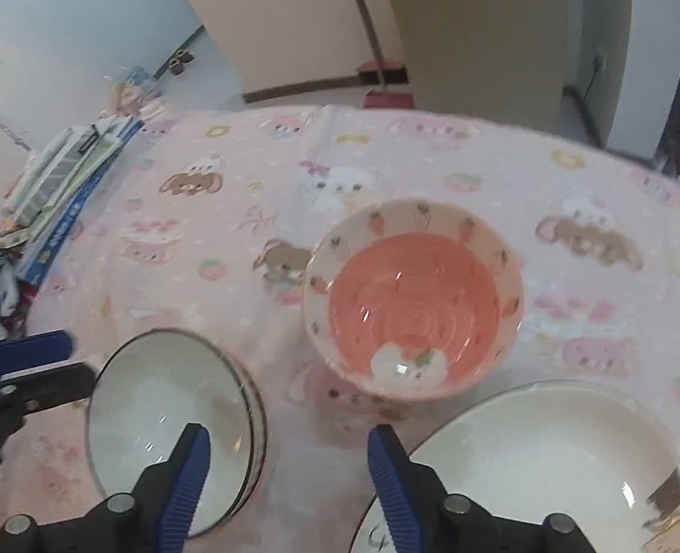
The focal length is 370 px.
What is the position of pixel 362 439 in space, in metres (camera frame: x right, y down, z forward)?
(0.016, 0.099, 0.212)

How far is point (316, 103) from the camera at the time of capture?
63.95 inches

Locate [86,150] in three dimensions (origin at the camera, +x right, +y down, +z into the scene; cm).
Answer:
(-36.4, -20.7, 43.6)

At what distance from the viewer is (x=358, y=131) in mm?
362

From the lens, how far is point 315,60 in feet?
4.85

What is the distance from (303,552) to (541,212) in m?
0.30

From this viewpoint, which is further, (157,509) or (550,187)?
(550,187)

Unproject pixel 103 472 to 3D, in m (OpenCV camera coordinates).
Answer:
(-0.139, 0.113, 0.163)

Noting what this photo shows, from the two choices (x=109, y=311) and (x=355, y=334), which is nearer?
(x=355, y=334)

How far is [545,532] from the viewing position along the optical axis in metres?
0.06

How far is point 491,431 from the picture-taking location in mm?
163

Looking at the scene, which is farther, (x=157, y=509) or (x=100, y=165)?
(x=100, y=165)

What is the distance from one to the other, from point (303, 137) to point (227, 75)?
227.2 cm

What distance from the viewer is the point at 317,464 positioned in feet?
0.69

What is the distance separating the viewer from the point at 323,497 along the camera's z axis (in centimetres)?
19.6

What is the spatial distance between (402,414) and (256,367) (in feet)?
0.35

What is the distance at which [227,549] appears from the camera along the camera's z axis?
7.31 inches

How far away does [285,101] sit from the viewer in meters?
1.72

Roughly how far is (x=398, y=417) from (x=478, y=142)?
0.849 feet

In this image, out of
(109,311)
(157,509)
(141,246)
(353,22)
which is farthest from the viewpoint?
(353,22)

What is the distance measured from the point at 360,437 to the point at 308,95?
178.4 cm

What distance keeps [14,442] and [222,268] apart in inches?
12.91

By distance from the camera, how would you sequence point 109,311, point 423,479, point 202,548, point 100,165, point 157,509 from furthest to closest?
point 100,165 > point 109,311 > point 202,548 > point 423,479 > point 157,509
